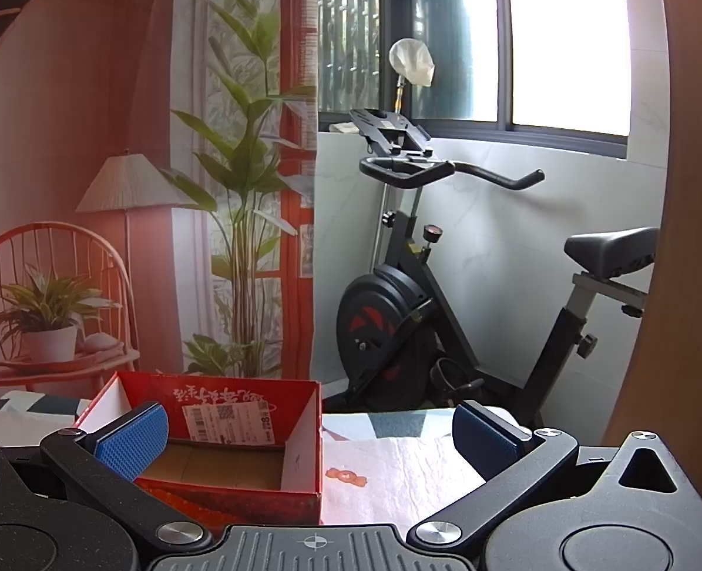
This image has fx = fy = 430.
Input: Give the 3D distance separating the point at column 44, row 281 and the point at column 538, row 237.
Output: 131.6 cm
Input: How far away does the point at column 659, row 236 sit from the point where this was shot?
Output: 44.8 cm
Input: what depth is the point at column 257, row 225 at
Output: 109.6 cm
